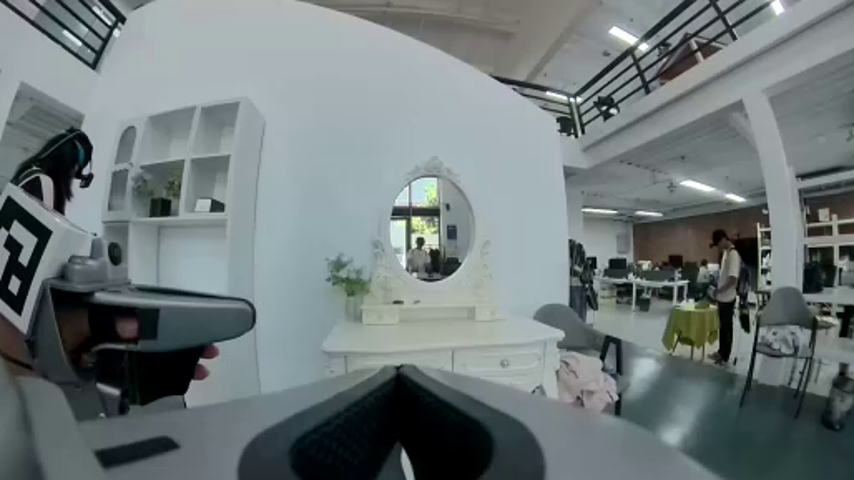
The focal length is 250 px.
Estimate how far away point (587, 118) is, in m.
3.006
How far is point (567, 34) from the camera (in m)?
2.939
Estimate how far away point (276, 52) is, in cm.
132.3
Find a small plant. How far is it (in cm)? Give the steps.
Position in the image: (344, 276)
Opposite edges: (325, 260), (366, 291)
Apparent size = sqrt((366 - 325)^2 + (291 - 260)^2) = 51 px
Actual size ≈ 24.9 cm
Distance from the camera = focal length * actual size / apparent size = 250 * 24.9 / 51 = 122.1 cm
